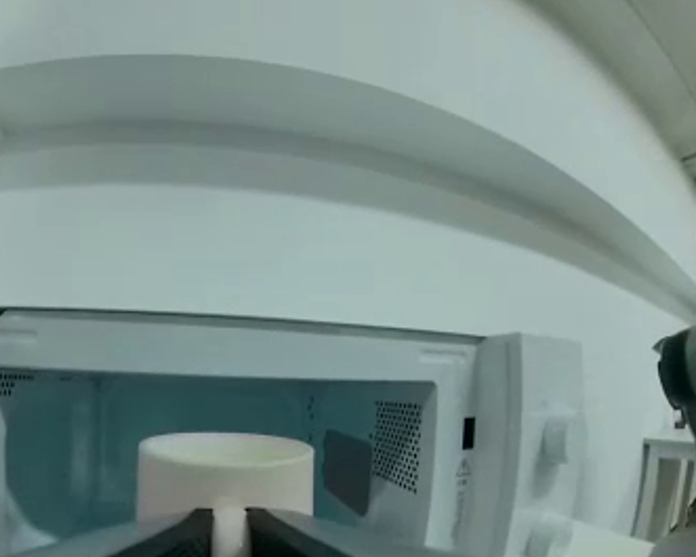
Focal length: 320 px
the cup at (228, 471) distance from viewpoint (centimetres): 9
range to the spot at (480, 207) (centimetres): 84
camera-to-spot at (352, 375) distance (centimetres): 19
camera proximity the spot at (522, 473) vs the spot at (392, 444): spot at (522, 473)
